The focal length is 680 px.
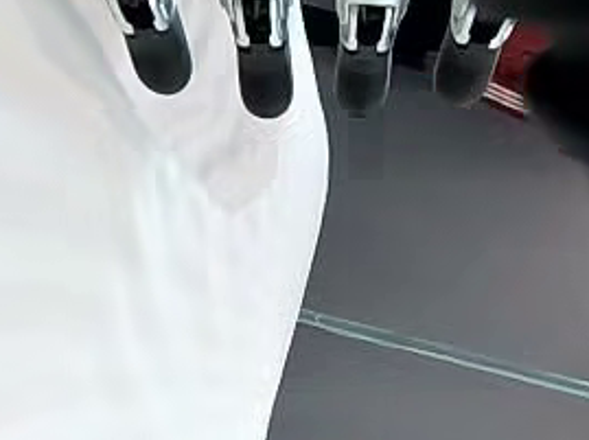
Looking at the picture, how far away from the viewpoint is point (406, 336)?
4.541 ft

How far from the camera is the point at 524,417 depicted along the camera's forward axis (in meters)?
1.303

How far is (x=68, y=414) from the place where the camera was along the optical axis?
42.2 cm

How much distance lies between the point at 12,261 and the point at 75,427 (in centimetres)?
14.7

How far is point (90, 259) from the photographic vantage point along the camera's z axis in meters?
0.412

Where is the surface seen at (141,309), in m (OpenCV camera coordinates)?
(-0.107, 0.064, 0.495)

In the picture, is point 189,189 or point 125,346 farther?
point 189,189

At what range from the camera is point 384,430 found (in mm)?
1351

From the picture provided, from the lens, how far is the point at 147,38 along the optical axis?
162mm

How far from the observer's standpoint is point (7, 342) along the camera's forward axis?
0.347 meters

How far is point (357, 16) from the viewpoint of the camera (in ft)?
0.538

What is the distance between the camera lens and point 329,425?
1.373 meters

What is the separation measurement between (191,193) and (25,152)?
232mm

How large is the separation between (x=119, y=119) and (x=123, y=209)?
0.056m

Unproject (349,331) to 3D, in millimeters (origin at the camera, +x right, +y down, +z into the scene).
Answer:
(115, 233, 1406)

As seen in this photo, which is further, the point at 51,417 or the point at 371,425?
the point at 371,425

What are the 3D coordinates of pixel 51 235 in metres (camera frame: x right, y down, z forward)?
(-0.123, 0.008, 0.366)

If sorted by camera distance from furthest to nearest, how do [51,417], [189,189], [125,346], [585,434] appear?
[585,434] → [189,189] → [125,346] → [51,417]

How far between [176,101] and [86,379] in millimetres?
196

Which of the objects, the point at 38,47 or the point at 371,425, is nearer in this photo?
the point at 38,47

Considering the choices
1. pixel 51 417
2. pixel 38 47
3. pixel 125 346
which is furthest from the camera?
pixel 125 346

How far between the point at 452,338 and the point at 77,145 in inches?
44.00

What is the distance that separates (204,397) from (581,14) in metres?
0.685
